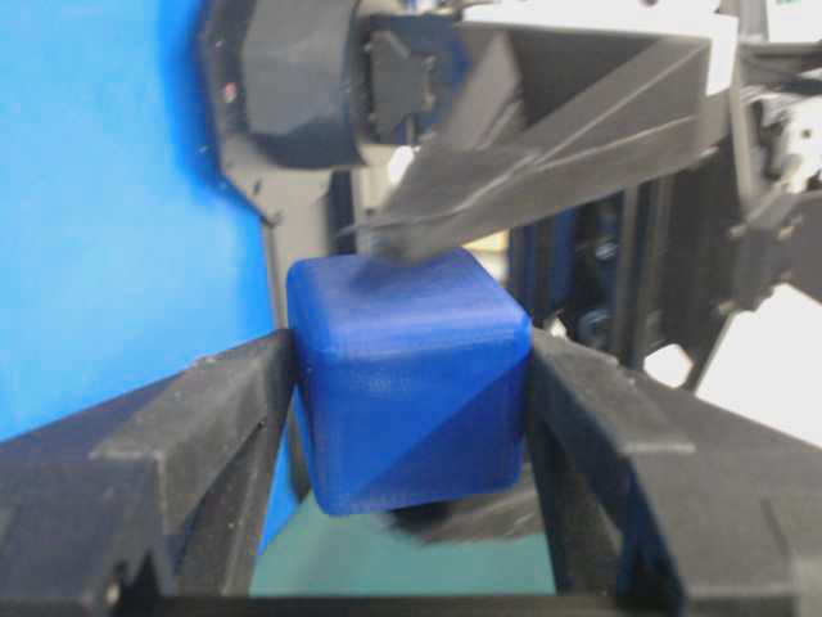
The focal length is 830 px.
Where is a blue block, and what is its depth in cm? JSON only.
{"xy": [412, 352], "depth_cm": 13.2}
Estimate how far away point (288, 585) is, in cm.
66.0
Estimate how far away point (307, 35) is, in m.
0.54
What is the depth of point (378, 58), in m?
0.56
